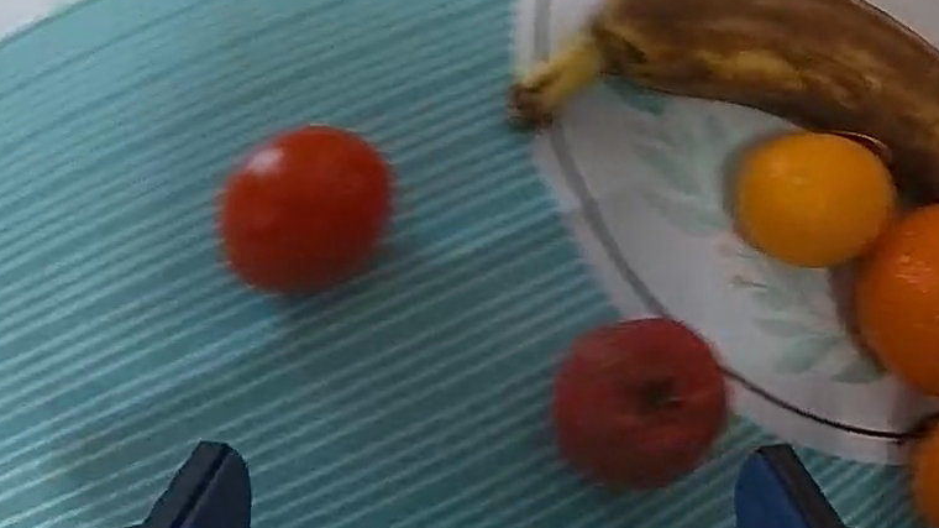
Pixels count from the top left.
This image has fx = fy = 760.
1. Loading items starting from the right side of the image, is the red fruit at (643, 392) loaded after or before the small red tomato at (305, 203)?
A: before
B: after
A
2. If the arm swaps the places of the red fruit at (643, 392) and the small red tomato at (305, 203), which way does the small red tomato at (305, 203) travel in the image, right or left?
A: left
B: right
B
